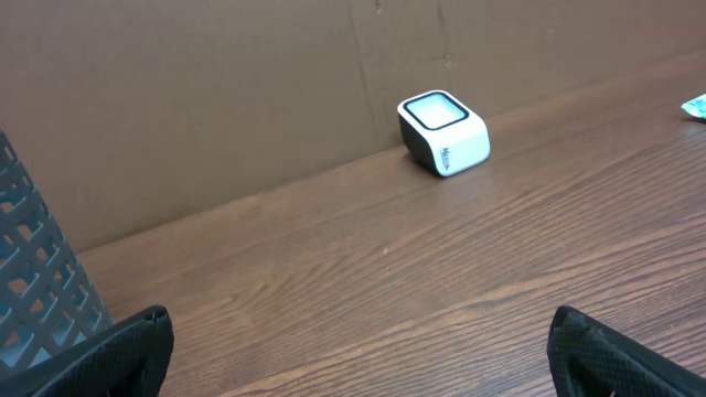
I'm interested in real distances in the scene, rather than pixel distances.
The straight-line distance between the spot at x=644, y=172 and the spot at x=376, y=146 is 38.0 cm.
The camera depth at the spot at x=644, y=172 is 40.0 cm.
In this image, the depth of the spot at x=405, y=78 is roughly 59.9 cm.
In camera coordinates, the spot at x=376, y=146 has a depth of 63.9 cm.
The spot at x=531, y=94 sits 65.6 cm from the camera.
A string stretched from the spot at x=512, y=233 to the spot at x=405, y=78 would measure 33.8 cm.
